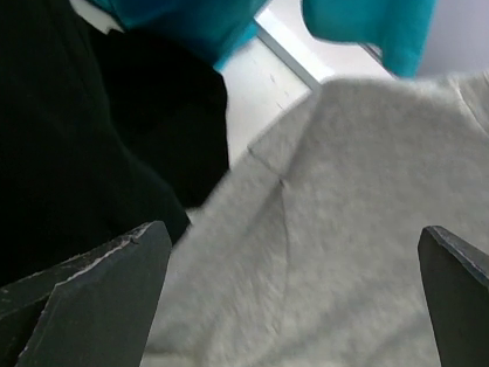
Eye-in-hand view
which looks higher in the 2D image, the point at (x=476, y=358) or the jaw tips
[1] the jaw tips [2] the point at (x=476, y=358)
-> 1
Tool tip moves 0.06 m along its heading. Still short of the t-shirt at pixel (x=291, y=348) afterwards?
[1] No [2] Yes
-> 1
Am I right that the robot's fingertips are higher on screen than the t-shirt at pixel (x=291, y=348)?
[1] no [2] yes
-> 2
